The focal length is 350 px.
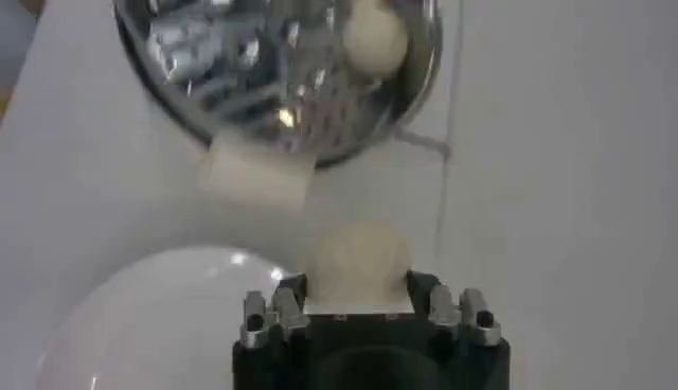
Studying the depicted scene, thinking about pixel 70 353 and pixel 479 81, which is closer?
pixel 70 353

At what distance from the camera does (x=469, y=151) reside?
57.1 centimetres

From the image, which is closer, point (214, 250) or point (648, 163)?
point (214, 250)

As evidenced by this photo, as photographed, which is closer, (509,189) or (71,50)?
(71,50)

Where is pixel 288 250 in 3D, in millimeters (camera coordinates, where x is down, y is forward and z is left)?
(67, 461, 70)

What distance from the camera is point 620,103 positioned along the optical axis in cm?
67.6

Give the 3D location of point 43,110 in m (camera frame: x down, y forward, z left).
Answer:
(-0.099, 0.377, 0.329)

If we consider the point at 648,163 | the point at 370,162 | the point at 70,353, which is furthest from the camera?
the point at 648,163

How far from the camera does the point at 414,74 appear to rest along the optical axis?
0.368 meters

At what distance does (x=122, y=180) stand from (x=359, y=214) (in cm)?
30.7

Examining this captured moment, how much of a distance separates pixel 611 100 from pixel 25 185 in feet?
3.062

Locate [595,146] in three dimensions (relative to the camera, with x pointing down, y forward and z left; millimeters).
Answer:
(-99, 636, -474)

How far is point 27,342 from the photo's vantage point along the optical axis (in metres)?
0.342

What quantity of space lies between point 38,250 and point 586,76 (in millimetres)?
874

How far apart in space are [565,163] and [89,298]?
2.356 feet

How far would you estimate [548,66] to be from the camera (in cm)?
62.5

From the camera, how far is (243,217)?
1.459ft

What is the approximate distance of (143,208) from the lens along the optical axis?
1.317ft

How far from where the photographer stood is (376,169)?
53.5 cm

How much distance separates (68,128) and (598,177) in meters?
0.817

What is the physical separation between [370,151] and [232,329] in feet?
1.033

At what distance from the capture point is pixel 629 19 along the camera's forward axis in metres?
0.718

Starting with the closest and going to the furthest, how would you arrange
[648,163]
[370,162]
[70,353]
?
[70,353] → [370,162] → [648,163]
